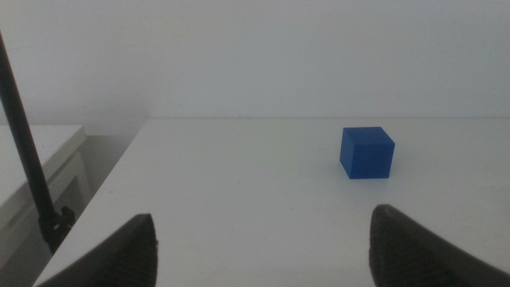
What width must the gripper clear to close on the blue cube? 6.7 cm
